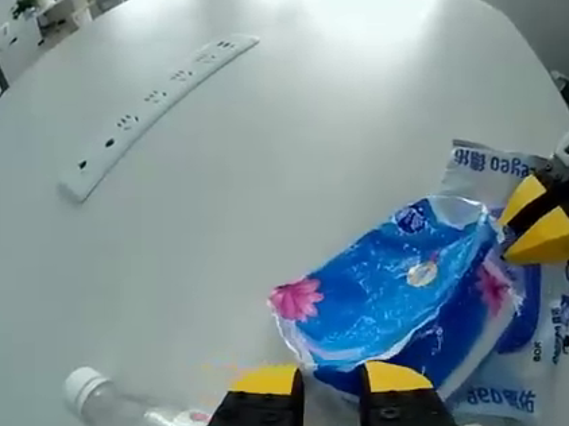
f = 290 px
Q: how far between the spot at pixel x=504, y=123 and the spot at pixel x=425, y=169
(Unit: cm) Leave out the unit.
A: 19.2
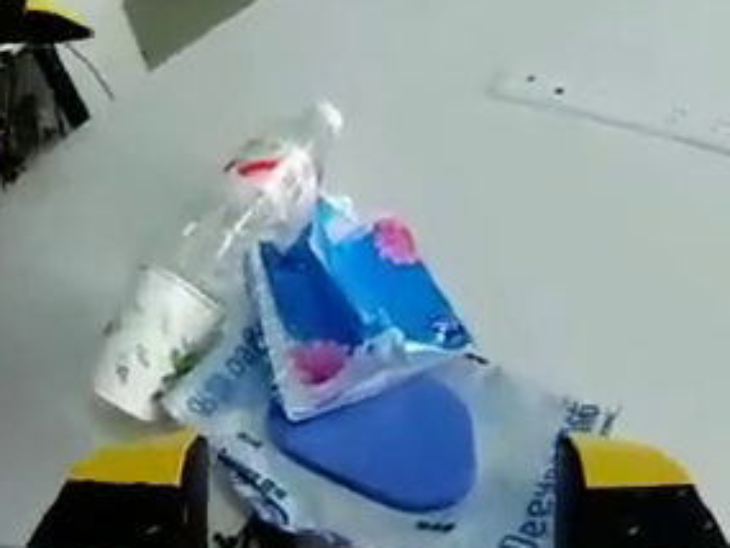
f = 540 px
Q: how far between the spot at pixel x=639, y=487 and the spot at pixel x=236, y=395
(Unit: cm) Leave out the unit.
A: 24.2
